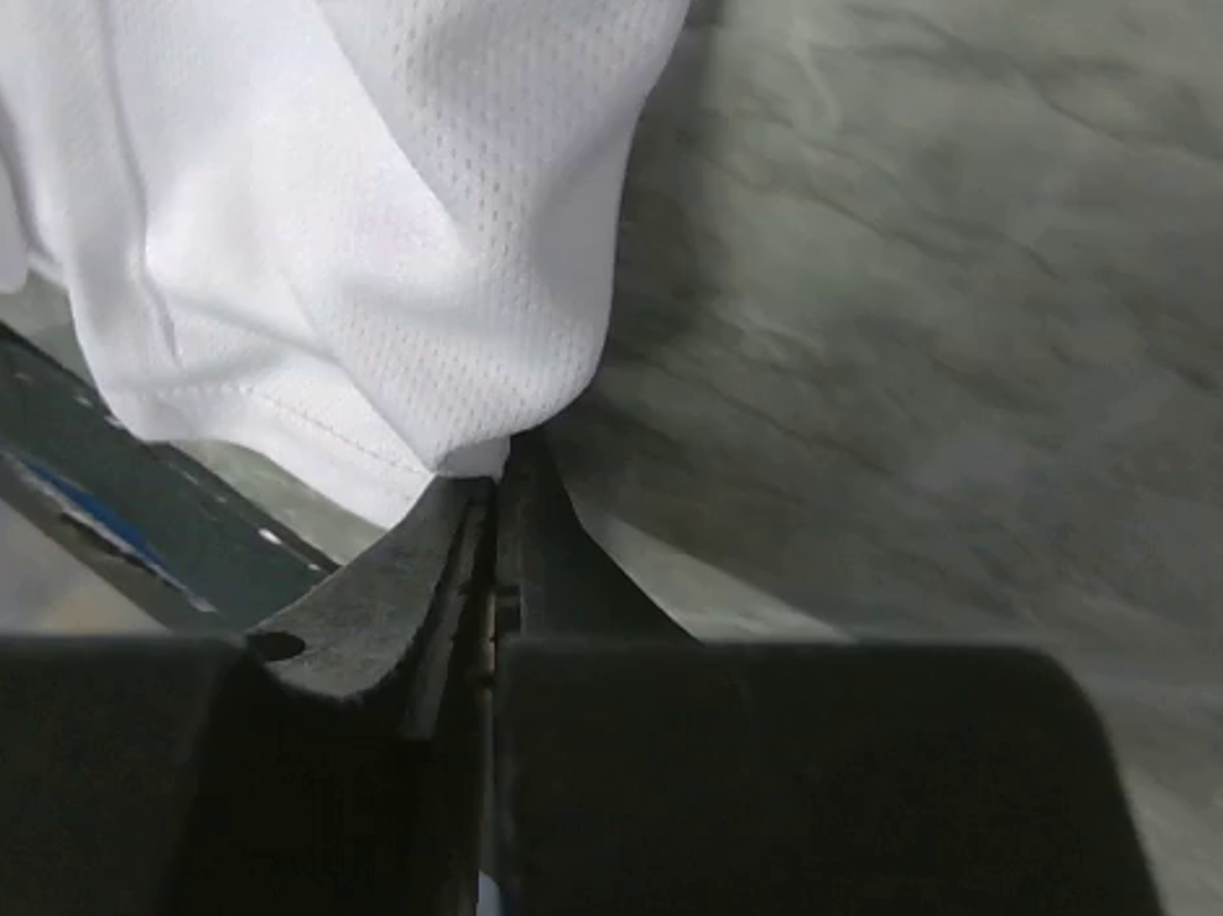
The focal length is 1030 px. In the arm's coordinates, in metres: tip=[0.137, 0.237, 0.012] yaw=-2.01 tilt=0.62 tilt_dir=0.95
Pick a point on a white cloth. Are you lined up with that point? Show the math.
White cloth: pixel (264, 24)
Going straight down, the gripper lands at: (514, 446)
Offset right in the picture ≈ -0.032 m
Offset up in the picture ≈ 0.059 m
Picture right, in the arm's axes = (cos(yaw), sin(yaw)) = (cos(-2.01), sin(-2.01)) = (-0.425, -0.905)
Picture up, in the arm's axes = (-sin(yaw), cos(yaw)) = (0.905, -0.425)
Move = offset right × picture right + offset up × picture up = -0.032 × (-0.425, -0.905) + 0.059 × (0.905, -0.425) = (0.067, 0.004) m
Goal = tip + move = (0.137, 0.237) + (0.067, 0.004) = (0.204, 0.241) m
Distance to move = √(0.067² + 0.004²) = 0.067 m
Lined up (within 0.02 m)? 0.067 ≥ 0.02, so no
